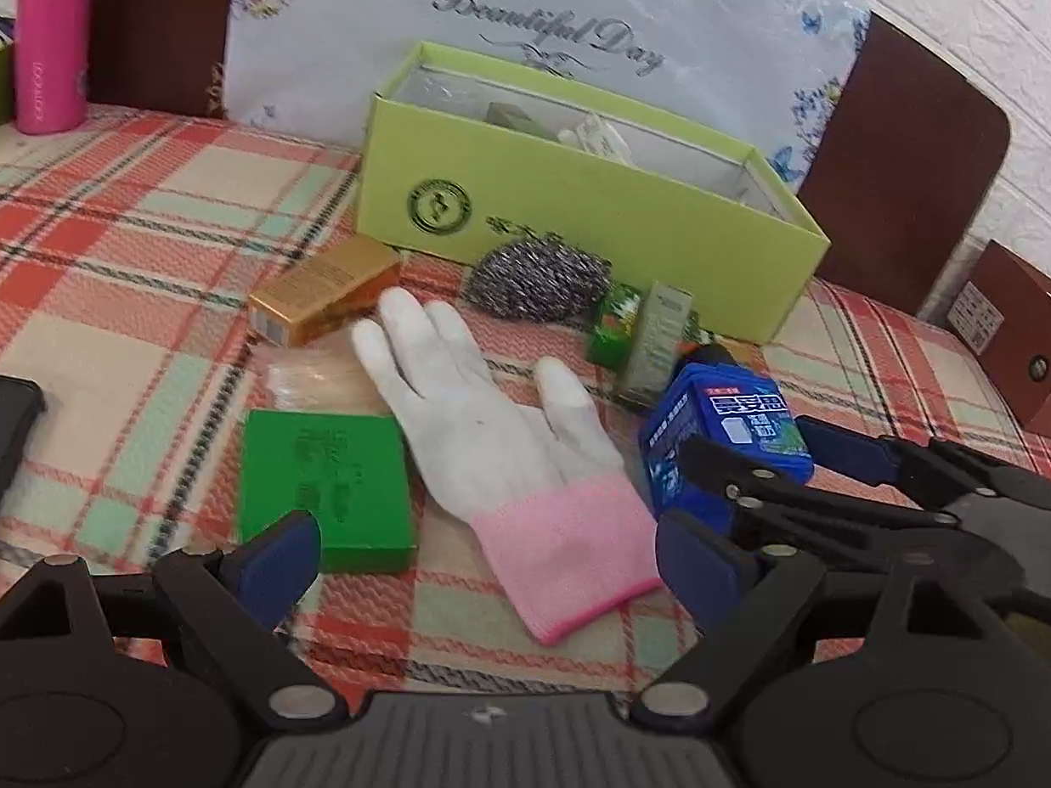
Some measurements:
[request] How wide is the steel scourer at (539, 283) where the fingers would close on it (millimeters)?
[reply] around 45 mm
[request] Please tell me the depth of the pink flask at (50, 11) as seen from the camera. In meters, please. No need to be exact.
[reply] around 0.31 m
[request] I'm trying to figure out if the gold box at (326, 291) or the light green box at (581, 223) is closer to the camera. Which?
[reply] the gold box
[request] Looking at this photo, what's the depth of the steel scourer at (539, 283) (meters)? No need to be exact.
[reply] around 0.31 m
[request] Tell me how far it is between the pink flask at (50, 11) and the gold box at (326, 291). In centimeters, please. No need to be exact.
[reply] around 32 cm
